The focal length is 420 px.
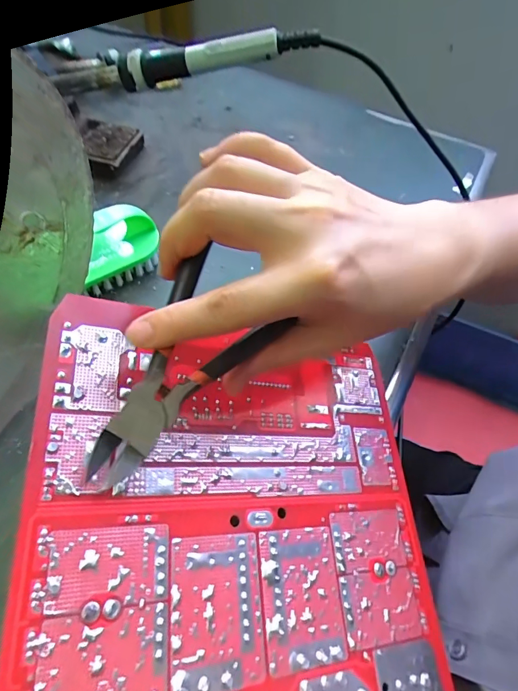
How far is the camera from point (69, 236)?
0.757ft

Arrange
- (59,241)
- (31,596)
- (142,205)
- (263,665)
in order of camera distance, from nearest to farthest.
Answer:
1. (31,596)
2. (263,665)
3. (59,241)
4. (142,205)

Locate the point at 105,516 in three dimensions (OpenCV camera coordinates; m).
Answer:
(-0.060, 0.067, 0.162)

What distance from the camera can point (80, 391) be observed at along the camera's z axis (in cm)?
17.7

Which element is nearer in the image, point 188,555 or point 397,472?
point 188,555

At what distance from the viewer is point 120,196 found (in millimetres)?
390

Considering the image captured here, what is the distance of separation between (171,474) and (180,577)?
4.0 centimetres

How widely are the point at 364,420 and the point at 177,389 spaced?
0.121m

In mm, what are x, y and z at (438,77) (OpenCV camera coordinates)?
(170, -255, 397)

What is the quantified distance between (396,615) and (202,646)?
0.318 feet

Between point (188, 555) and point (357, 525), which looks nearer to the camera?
point (188, 555)

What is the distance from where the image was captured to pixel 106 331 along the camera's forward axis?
19.2cm

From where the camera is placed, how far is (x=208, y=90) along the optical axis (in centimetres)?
49.0

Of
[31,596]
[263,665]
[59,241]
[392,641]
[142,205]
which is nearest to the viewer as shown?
[31,596]

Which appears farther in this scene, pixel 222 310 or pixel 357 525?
pixel 357 525

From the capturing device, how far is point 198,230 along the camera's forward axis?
161mm

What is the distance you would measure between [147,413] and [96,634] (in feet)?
0.255

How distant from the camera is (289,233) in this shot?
157 mm

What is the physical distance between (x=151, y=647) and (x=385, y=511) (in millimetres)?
129

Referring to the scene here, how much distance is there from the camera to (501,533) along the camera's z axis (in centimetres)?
27.5

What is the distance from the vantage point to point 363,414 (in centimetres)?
24.4

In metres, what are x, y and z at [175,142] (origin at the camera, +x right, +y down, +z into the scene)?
(-0.090, -0.217, 0.445)

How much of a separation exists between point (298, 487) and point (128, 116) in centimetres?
44.7
